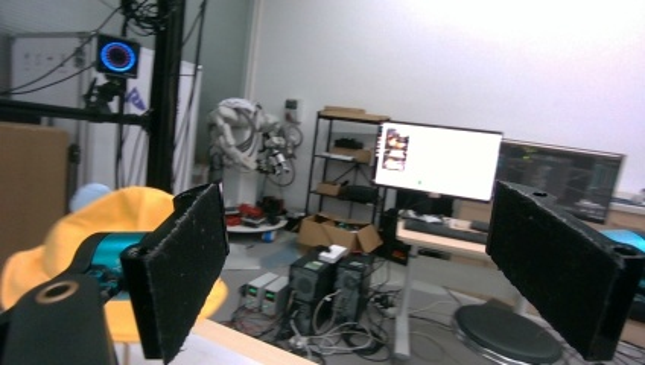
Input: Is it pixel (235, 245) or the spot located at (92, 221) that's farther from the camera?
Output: pixel (235, 245)
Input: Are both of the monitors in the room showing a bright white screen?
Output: No, one is dark.
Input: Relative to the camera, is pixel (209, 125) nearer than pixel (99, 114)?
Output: nope
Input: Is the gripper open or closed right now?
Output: It is open.
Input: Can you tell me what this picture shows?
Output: It shows a cluttered robotics lab seen between two black gripper fingers, with a white robot arm, shelves, monitors on a desk, cardboard boxes, tangled cables and a yellow object on the left.
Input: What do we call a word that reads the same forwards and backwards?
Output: It is called a palindrome.
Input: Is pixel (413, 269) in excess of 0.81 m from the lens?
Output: yep
